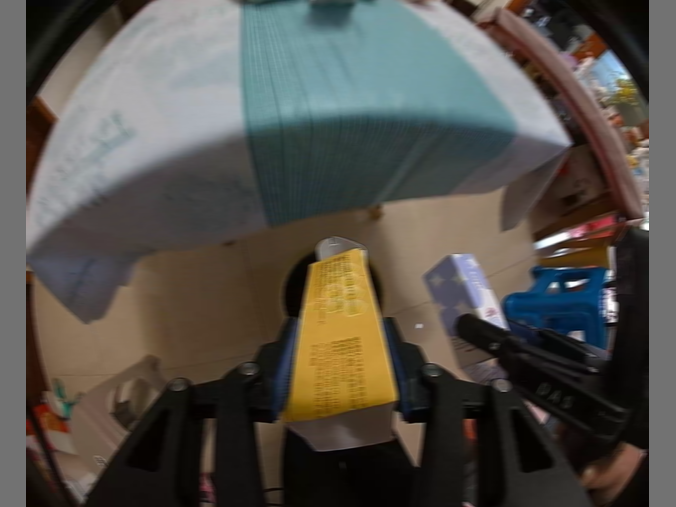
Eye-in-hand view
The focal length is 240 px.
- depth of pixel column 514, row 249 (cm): 92.5
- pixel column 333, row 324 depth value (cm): 10.6
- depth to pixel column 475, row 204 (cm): 91.8
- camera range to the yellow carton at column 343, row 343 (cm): 9.6
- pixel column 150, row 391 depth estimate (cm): 57.3
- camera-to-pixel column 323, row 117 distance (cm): 11.5
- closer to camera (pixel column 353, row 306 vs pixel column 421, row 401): pixel column 421, row 401
